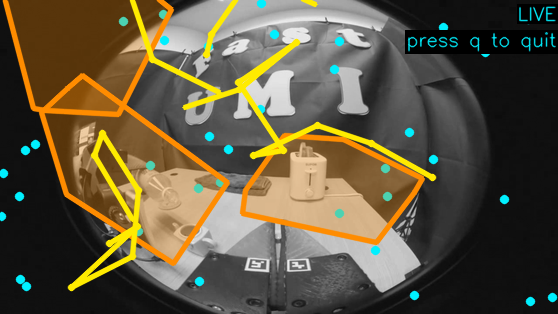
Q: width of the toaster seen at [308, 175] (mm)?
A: about 125 millimetres
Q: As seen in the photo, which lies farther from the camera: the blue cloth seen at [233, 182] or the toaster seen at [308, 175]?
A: the blue cloth
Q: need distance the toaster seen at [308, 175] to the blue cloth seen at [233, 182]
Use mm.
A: about 338 millimetres
